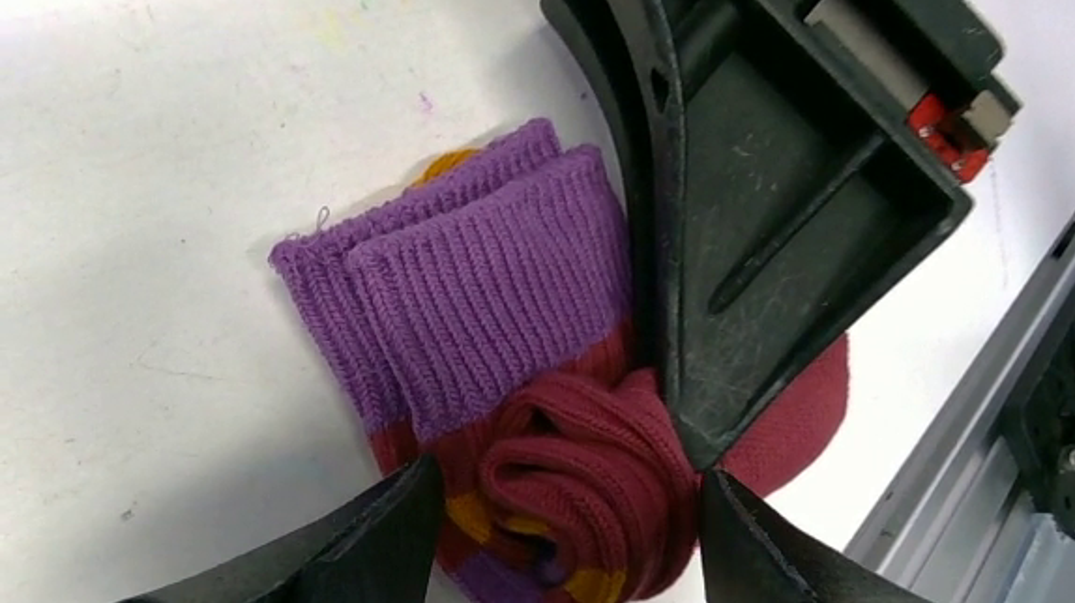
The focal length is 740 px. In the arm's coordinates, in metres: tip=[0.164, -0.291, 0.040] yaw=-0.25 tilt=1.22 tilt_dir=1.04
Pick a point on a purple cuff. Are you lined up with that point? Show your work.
Purple cuff: at (497, 291)
Spot straight below the gripper: (567, 481)
Error right in the picture ≈ -0.013 m
Error up in the picture ≈ 0.040 m
Picture right, in the arm's axes = (cos(yaw), sin(yaw)) = (cos(-0.25), sin(-0.25)) = (0.969, -0.247)
Picture up, in the arm's axes = (-sin(yaw), cos(yaw)) = (0.247, 0.969)
Move = error right · picture right + error up · picture up = -0.013 · (0.969, -0.247) + 0.040 · (0.247, 0.969) = (-0.003, 0.042) m
Target = tip + move = (0.164, -0.291) + (-0.003, 0.042) = (0.161, -0.249) m
Length of the move = √((-0.003)² + 0.042²) = 0.042 m
Lined up (within 0.02 m)? 0.042 ≥ 0.02, so no
